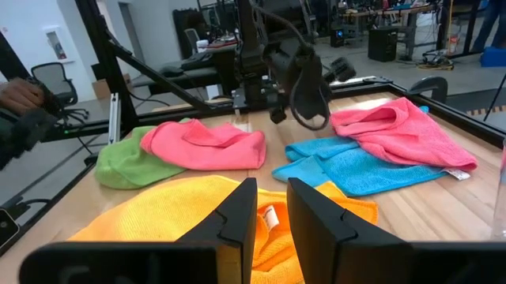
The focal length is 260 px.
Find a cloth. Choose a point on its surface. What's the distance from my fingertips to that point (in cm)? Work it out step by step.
Where the fingertips would meet: at (276, 186), depth ≈ 10.9 cm
Cloth: at (329, 158), depth ≈ 39.4 cm
Ahead = object depth − fingertip depth = 39.4 − 10.9 = 28.5 cm
Right of the fingertips ≈ 11.0 cm
Down from the fingertips ≈ 0.6 cm
Straight-line distance = √(ahead² + right² + down²) = √(28.5² + 11.0² + 0.6²) = 30.6 cm
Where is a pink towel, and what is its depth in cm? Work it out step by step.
Position in the image: (194, 147)
Edges: (142, 138), (265, 152)
Size in the image = √((265 − 142)² + (152 − 138)²) = 124 px
Physical size ≈ 23.0 cm
Distance = focal length × physical size / size in the image = 260 × 23.0 / 124 = 48.2 cm
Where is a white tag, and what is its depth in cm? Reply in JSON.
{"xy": [271, 219], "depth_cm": 25.4}
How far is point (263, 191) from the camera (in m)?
0.36
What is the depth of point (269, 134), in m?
0.56
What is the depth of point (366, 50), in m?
5.14
